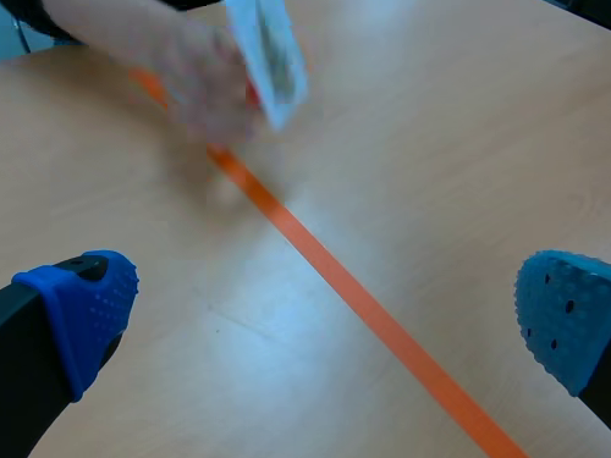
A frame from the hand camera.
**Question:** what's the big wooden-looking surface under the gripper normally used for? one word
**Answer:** working

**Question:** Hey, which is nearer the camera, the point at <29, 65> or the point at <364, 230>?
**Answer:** The point at <364, 230>

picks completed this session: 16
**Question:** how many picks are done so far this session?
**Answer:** 16 picks

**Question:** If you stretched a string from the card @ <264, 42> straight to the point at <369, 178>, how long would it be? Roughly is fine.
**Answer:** Roughly 165 mm

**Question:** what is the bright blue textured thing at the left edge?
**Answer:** It's a rubbery-looking fingertip cover on the gripper.

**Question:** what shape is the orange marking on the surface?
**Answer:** a long straight strip

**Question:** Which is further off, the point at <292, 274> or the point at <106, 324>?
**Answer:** The point at <292, 274>

